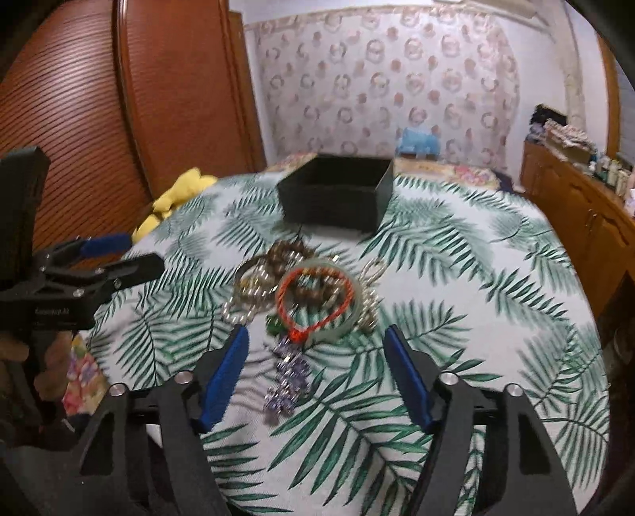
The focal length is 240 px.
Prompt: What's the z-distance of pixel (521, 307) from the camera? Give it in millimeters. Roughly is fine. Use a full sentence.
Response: Pixel (521, 307) sits 165 millimeters from the camera.

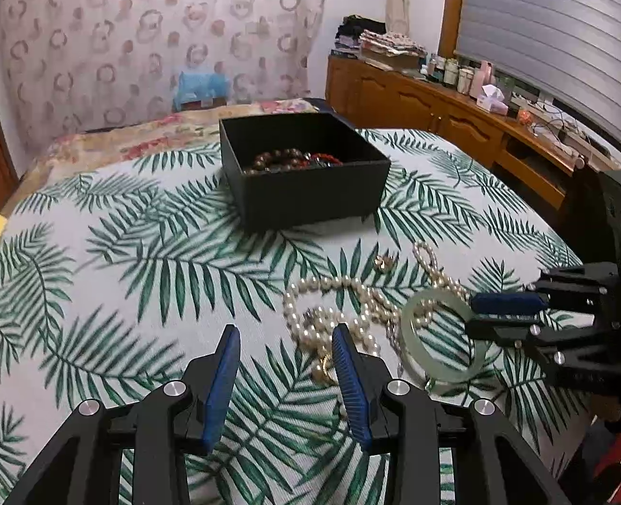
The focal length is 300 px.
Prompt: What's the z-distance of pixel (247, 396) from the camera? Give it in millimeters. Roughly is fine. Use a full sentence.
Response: Pixel (247, 396) sits 145 millimeters from the camera.

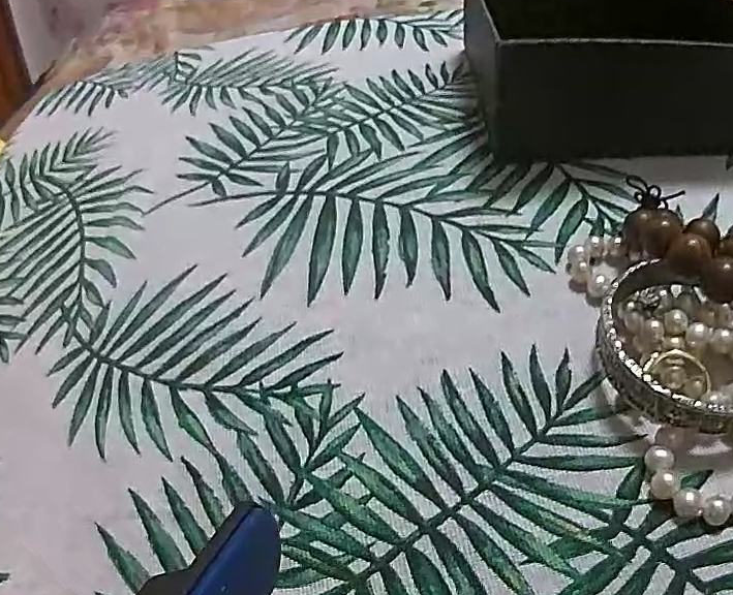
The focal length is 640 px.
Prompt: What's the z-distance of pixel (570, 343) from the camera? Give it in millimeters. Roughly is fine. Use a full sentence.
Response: Pixel (570, 343) sits 189 millimeters from the camera.

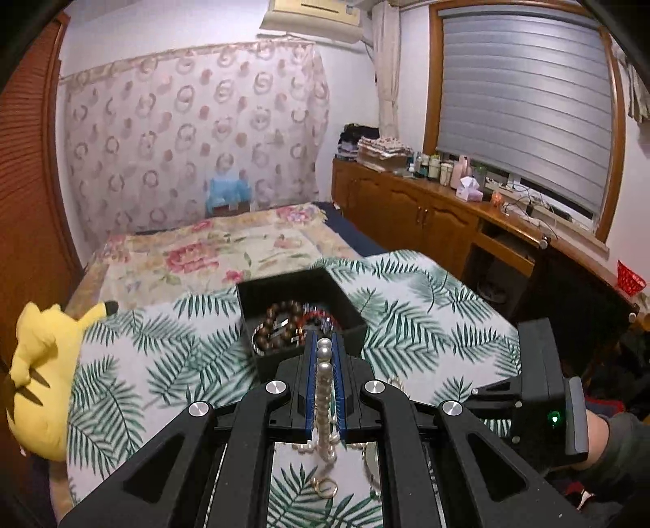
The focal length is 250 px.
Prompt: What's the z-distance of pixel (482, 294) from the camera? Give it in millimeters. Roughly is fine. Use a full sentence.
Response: Pixel (482, 294) sits 1366 millimeters from the camera.

